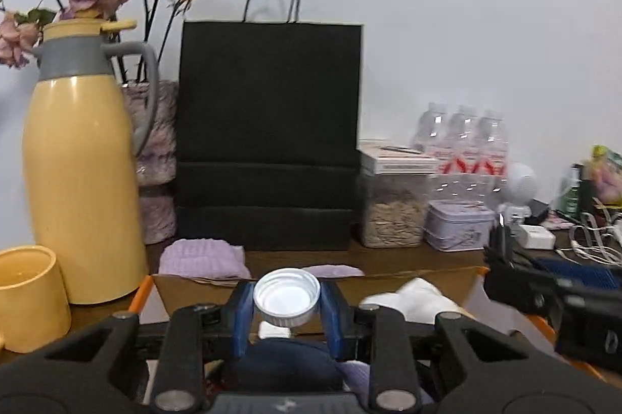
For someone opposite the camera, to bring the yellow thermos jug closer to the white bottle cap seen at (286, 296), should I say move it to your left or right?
Left.
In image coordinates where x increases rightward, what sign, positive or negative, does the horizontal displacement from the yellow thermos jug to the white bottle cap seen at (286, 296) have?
Positive.
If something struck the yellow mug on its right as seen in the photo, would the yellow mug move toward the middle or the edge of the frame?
The edge.
